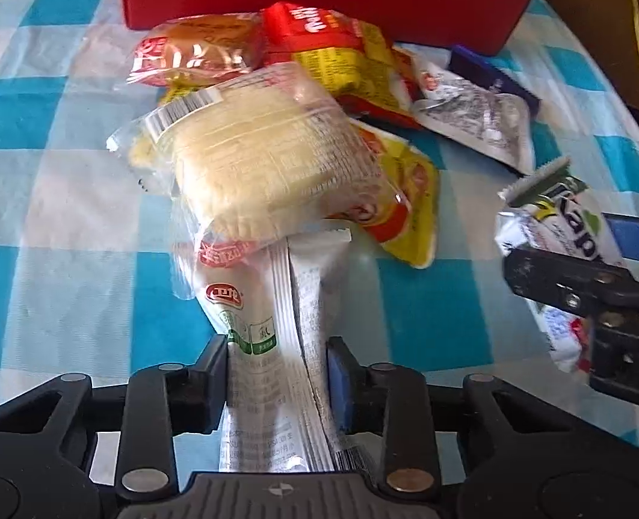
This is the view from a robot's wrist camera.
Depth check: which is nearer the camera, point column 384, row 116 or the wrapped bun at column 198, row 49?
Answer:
the wrapped bun at column 198, row 49
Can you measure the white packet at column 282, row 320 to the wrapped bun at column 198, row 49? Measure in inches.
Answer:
5.5 in
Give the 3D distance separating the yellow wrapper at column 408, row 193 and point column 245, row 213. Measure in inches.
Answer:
4.2 in
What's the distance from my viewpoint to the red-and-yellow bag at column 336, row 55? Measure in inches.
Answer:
8.5 in
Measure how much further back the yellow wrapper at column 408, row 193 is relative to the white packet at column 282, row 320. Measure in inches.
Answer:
3.0 in
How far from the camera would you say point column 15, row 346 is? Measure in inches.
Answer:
6.0 in
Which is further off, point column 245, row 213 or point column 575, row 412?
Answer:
point column 575, row 412
